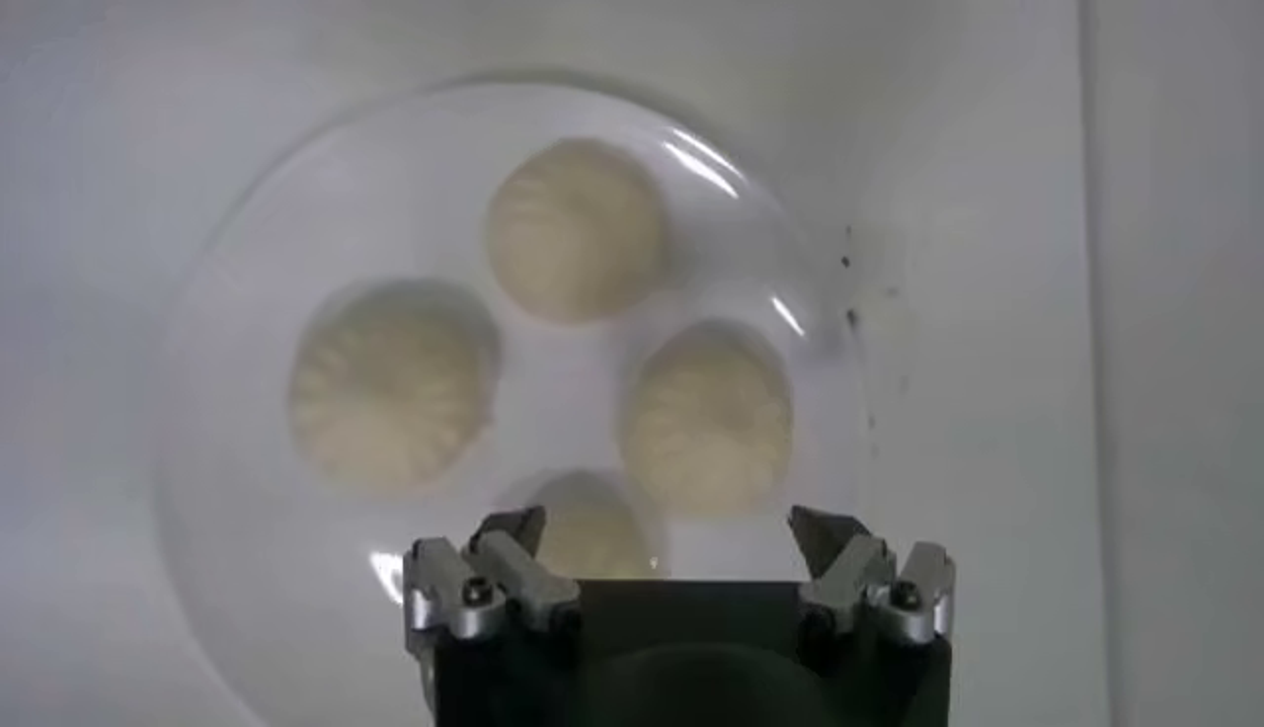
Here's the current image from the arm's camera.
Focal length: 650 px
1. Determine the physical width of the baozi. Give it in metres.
0.082 metres
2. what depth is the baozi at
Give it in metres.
0.301 metres
